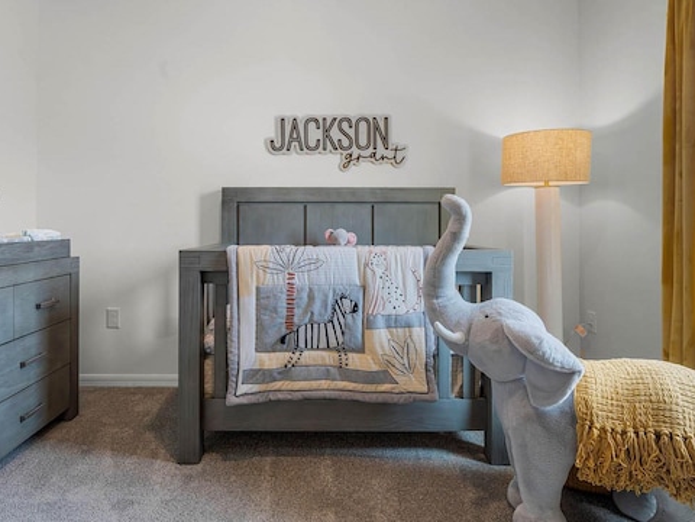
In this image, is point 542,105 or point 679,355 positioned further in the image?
point 542,105

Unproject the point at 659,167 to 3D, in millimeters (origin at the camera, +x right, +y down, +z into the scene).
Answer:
(1306, -393, 1949)

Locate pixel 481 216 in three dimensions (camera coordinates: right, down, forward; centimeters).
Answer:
(74, -25, 251)

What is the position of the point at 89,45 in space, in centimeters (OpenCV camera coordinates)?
(-141, -117, 231)

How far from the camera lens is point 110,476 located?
1435 millimetres

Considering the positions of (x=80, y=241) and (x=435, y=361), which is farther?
(x=80, y=241)

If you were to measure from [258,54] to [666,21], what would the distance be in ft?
5.99

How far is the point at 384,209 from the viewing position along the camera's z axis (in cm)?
243

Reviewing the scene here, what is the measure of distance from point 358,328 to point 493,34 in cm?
190

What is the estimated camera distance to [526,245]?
99.6 inches

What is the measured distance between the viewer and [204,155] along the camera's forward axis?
7.79 ft

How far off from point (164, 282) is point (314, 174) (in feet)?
3.35

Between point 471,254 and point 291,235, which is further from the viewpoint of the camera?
point 291,235

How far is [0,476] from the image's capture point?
4.64 ft

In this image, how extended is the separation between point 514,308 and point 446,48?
1.80m

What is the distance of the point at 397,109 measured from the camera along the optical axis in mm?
2446

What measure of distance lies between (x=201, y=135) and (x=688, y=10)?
2130 millimetres

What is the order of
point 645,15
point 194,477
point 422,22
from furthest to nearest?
point 422,22 > point 645,15 > point 194,477

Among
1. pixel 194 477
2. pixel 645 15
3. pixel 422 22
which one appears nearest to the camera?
pixel 194 477

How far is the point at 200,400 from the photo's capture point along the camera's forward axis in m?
1.52

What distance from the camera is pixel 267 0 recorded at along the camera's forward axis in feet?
7.78

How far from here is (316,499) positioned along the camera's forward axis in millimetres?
1350

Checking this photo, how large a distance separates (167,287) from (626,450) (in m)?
2.12
